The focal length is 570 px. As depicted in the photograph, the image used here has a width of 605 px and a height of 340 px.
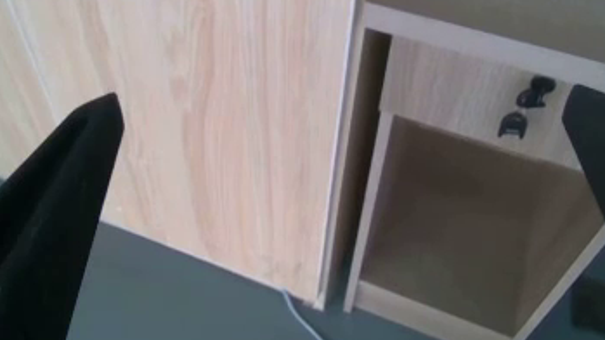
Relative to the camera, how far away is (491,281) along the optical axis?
3.106 feet

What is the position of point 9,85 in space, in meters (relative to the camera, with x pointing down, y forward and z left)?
(-0.124, 0.828, 0.436)

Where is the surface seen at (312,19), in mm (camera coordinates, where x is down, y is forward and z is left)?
(-140, 531, -9)

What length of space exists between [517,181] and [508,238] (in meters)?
0.126

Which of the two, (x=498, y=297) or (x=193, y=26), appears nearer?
(x=193, y=26)

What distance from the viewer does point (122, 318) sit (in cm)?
102.5

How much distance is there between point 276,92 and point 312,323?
54.0cm

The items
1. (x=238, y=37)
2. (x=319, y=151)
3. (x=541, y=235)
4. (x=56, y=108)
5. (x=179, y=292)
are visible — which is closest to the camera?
(x=238, y=37)

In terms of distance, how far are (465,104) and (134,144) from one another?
0.475 meters

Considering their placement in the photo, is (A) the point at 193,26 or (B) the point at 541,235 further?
(B) the point at 541,235

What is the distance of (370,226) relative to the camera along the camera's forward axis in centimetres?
80.1

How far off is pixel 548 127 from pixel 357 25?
7.92 inches

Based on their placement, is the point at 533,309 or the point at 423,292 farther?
the point at 423,292

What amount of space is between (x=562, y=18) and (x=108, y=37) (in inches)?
18.95

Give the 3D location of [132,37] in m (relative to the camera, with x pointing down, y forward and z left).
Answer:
(-0.150, 0.639, 0.195)

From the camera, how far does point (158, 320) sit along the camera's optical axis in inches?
40.27

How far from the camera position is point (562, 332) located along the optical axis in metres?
1.046

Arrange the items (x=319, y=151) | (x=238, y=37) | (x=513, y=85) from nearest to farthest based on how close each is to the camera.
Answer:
(x=513, y=85) → (x=238, y=37) → (x=319, y=151)

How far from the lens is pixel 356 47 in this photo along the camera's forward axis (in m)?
0.540

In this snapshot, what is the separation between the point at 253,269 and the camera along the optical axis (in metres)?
0.962

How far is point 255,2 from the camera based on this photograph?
539mm

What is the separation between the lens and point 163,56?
645mm

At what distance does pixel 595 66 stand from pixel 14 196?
0.469m
